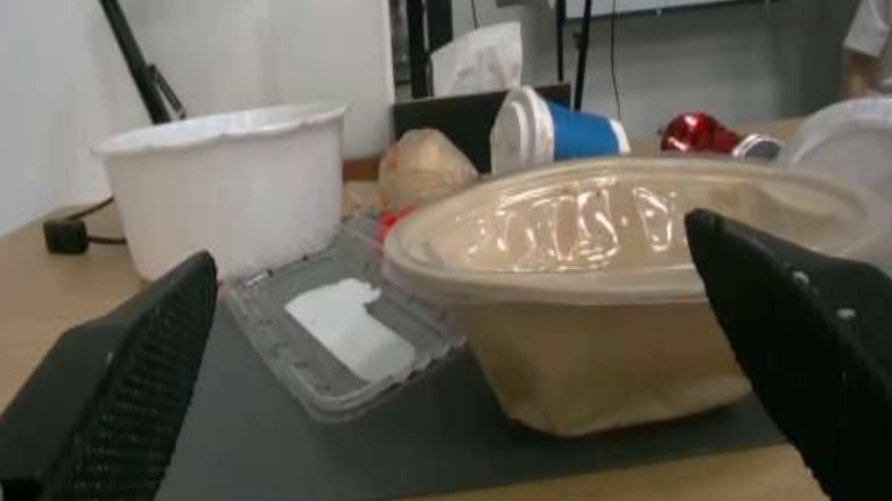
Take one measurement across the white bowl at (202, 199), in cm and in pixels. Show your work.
True size ≈ 18.4 cm
Opposite edges: (120, 212), (340, 179)
Apparent size = √((340 - 120)² + (212 - 179)²) = 222 px
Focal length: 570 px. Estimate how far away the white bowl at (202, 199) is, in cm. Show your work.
Depth = focal length × true size / apparent size = 570 × 18.4 / 222 = 47.2 cm
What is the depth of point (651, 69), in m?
3.00
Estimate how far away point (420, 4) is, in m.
1.43
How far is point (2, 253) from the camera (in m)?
0.62
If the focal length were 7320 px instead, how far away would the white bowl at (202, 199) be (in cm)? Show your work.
Depth = focal length × true size / apparent size = 7320 × 18.4 / 222 = 606.7 cm
